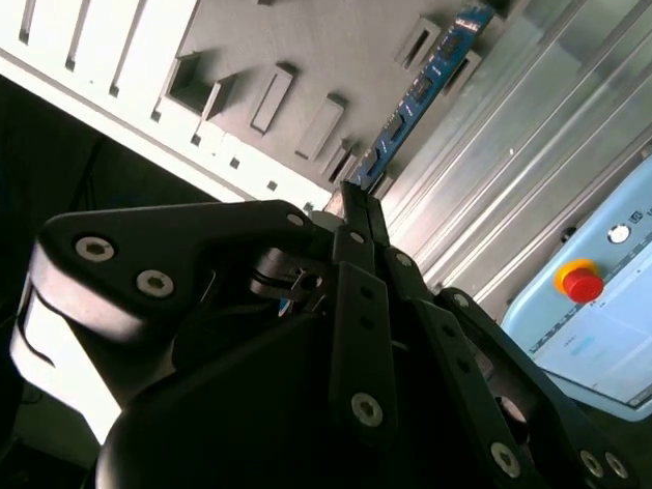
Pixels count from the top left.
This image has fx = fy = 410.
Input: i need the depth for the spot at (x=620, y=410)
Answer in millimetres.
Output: 448
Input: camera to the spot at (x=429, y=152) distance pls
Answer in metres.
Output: 0.354
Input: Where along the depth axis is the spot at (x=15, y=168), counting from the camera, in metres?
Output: 1.258
